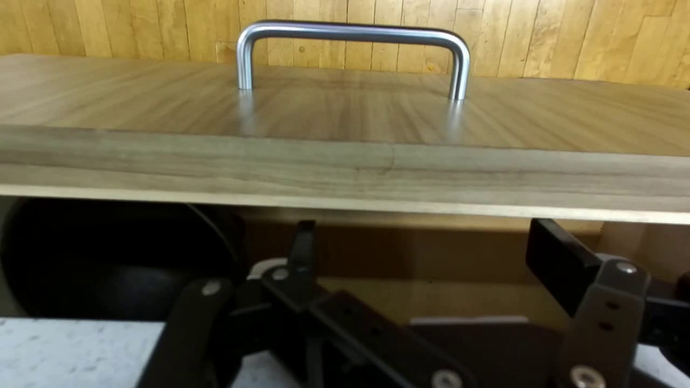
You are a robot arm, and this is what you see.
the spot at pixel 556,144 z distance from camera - 13.1cm
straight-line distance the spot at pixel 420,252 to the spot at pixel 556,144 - 14.7cm
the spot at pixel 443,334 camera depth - 9.0cm
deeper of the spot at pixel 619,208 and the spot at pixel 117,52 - The spot at pixel 117,52
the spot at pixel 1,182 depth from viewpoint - 12.5cm
